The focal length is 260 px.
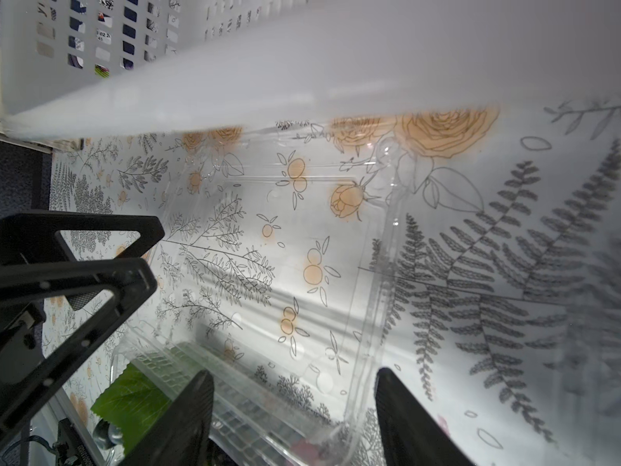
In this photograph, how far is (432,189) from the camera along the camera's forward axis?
12.2 centimetres

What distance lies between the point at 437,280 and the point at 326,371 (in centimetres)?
7.6

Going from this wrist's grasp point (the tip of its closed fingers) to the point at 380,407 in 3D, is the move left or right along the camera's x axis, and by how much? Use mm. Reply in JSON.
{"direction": "right", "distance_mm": 27}

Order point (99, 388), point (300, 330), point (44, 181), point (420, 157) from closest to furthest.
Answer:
1. point (420, 157)
2. point (300, 330)
3. point (99, 388)
4. point (44, 181)

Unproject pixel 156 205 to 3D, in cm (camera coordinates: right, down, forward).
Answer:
(-15.2, -2.5, 24.5)

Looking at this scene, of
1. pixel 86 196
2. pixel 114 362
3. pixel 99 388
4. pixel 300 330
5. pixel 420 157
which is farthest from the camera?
pixel 86 196

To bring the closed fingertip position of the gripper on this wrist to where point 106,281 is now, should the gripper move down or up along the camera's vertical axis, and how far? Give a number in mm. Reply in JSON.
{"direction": "up", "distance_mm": 34}

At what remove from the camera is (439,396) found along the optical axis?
120 millimetres

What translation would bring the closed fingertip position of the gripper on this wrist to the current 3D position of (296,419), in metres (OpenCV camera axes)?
(-0.002, 0.051, 0.058)

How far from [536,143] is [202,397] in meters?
0.15

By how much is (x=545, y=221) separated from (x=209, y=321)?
0.21 metres

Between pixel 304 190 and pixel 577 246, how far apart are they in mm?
117

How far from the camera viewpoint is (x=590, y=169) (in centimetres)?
9.8

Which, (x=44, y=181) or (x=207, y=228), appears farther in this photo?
(x=44, y=181)

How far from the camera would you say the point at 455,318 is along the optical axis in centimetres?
11.7

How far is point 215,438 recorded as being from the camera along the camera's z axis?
136 millimetres

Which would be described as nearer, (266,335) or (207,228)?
(266,335)

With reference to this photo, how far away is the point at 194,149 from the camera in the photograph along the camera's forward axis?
0.699ft

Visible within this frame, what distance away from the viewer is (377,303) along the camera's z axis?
134 millimetres

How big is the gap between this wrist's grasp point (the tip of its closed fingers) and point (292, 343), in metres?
0.07

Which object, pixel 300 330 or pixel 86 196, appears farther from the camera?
pixel 86 196

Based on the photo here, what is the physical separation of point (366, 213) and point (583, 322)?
86 mm

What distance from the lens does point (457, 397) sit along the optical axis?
0.381 feet

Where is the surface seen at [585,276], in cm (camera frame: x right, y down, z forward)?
(9.4, 1.4, 9.8)

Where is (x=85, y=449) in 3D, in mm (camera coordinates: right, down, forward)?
(-312, 278, 333)

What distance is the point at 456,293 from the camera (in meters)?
0.12

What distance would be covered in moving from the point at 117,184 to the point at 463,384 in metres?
0.36
